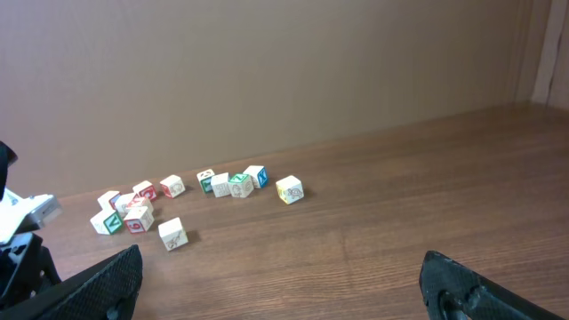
Query: Estimate the bee cube near <289, 185>'s real width, not how big it looks in the image. Answer in millimetres. Leave out the unit.
Result: 38
Query: Depth estimate for the bee cube near <289, 185>, please. Answer in millimetres. Leave out the unit.
Result: 446
